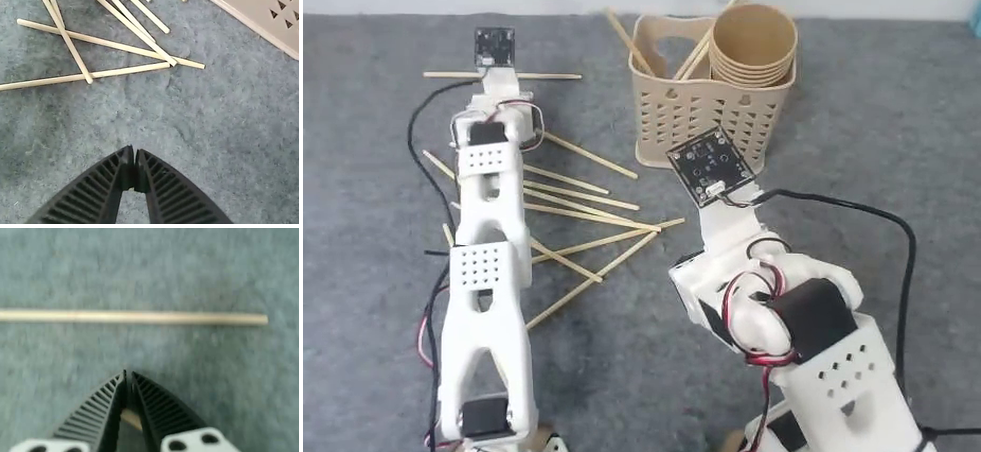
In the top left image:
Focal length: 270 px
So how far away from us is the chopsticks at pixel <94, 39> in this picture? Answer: 0.283 m
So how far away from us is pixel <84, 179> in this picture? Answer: 0.107 m
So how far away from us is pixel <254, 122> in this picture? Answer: 0.265 m
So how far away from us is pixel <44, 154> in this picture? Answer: 0.265 m
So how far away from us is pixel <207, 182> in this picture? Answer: 0.257 m
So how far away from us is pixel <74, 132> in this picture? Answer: 0.268 m
